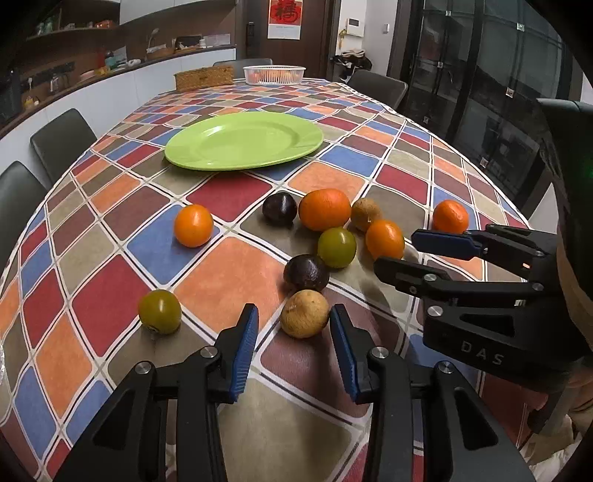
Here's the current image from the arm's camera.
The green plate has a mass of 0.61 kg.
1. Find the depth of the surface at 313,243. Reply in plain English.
Looks like 17.4 centimeters.
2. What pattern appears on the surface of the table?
Multicoloured diamond-shaped checks
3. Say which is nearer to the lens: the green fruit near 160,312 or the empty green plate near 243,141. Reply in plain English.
the green fruit
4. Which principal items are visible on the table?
Small round fruits, a plate and baskets
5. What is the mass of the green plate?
The mass of the green plate is 0.61 kg.
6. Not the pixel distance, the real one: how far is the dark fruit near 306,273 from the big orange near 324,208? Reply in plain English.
The distance is about 5.0 centimeters.
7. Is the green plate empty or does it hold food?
Empty
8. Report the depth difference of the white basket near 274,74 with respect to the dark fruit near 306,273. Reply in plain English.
Roughly 54.5 centimeters farther from the camera.
